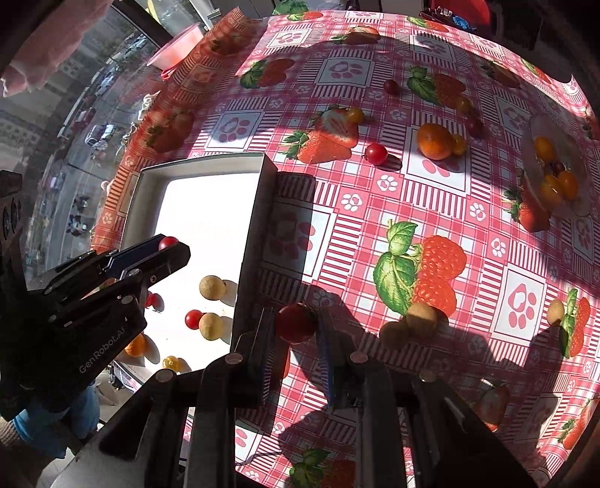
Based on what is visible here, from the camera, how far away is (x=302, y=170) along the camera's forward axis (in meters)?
0.227

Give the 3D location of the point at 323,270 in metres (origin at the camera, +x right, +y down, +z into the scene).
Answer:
(0.027, 0.013, 0.207)

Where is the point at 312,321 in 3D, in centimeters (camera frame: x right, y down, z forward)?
(0.9, 3.3, 11.5)

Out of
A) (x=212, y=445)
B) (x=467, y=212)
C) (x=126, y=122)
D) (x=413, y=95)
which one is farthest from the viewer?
(x=126, y=122)

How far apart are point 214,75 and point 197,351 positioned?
0.445 m

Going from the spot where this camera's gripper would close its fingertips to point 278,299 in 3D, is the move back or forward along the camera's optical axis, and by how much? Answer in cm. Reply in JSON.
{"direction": "forward", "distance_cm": 8.6}

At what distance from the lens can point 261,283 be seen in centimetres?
22.2

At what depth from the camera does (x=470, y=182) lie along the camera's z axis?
0.172 m

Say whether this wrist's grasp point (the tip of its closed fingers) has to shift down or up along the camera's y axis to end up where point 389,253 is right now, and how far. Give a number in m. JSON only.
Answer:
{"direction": "up", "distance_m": 0.039}

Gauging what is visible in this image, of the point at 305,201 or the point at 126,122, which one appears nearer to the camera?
the point at 305,201

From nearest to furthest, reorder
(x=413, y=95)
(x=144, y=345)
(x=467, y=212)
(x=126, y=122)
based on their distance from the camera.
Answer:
(x=467, y=212) < (x=413, y=95) < (x=144, y=345) < (x=126, y=122)

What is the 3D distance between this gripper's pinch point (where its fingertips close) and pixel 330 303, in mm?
78

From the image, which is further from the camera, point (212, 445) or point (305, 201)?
point (305, 201)

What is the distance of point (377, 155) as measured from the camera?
19.1 cm

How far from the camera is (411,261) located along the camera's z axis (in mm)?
183

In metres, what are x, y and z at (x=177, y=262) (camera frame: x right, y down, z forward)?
(-0.080, 0.004, 0.144)

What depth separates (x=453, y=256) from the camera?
0.172m

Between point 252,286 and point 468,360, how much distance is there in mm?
222

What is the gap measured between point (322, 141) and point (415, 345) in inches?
8.67

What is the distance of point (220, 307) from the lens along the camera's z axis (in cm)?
22.9

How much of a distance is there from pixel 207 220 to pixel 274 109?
16.6cm

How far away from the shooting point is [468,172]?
0.174 metres

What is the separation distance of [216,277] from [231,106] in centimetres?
24.8

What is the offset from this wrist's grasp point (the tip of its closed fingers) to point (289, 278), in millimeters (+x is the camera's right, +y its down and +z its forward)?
(-6, -16, 86)

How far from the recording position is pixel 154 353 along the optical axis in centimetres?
25.2

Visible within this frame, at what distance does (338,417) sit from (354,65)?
1.381ft

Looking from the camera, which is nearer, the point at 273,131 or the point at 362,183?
the point at 362,183
